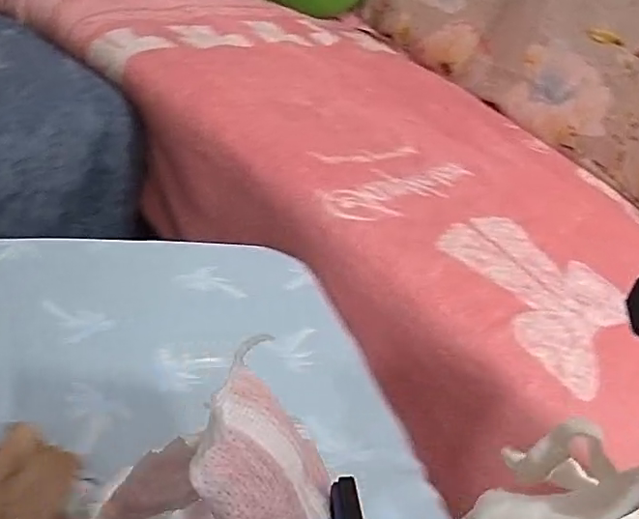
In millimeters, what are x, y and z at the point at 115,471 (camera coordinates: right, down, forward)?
(-121, 123, 321)

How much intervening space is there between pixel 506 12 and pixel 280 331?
0.862 m

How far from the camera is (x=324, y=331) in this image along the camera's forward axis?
1.626ft

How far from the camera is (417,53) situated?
1194 mm

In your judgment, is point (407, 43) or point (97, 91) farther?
point (407, 43)

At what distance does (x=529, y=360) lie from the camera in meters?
0.501

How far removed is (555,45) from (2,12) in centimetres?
94.9

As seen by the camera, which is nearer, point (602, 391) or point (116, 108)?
point (602, 391)

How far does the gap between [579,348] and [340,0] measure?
90.9 centimetres

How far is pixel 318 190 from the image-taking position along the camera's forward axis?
584 millimetres

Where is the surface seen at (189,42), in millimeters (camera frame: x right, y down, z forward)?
(-173, -303, 768)

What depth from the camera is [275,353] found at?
452 millimetres

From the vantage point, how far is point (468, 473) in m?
0.518

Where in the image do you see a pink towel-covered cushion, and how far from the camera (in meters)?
(463, 196), 0.711 meters

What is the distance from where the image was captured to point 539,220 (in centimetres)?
75.6

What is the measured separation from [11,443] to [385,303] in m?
0.354

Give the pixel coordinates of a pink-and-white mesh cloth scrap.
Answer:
(275, 486)

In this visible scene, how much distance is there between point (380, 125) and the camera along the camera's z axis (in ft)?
2.591

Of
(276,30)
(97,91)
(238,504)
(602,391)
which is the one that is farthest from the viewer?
(276,30)
